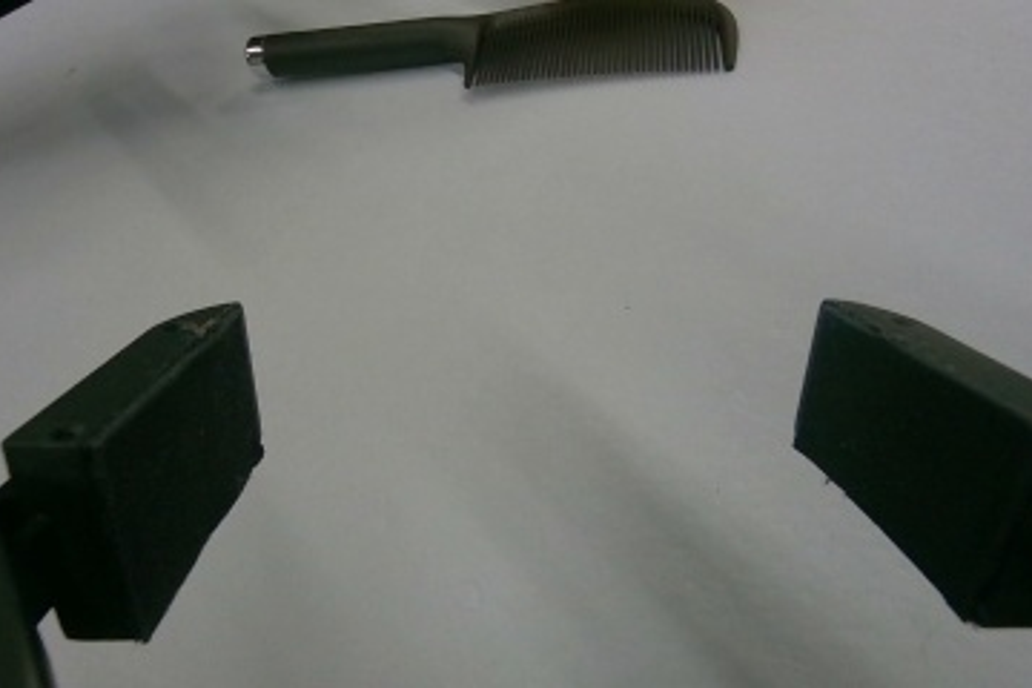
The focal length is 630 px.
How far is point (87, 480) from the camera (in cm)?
6.3
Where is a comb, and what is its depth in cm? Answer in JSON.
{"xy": [597, 35], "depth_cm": 25.3}
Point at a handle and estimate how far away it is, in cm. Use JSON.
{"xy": [368, 50], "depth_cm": 28.0}
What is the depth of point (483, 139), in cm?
24.4
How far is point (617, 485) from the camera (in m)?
0.152
